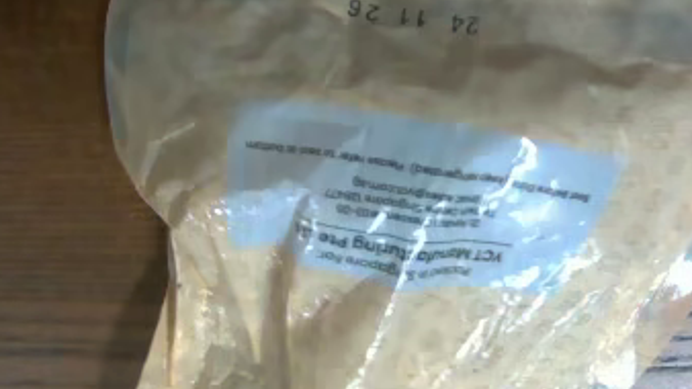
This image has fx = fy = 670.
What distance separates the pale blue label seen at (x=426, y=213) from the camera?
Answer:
Roughly 5.4 in.
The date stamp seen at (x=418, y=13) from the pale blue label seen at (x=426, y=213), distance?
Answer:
About 1.7 in, straight-line.
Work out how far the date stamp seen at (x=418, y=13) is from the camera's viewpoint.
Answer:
Somewhere near 5.6 in.
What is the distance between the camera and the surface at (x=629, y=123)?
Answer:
The camera is 5.3 in from the surface at (x=629, y=123).
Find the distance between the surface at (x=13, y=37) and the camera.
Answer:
Close to 6.3 in.
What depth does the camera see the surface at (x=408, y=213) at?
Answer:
The camera is 5.5 in from the surface at (x=408, y=213).
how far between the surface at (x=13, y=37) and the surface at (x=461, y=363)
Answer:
5.2 in
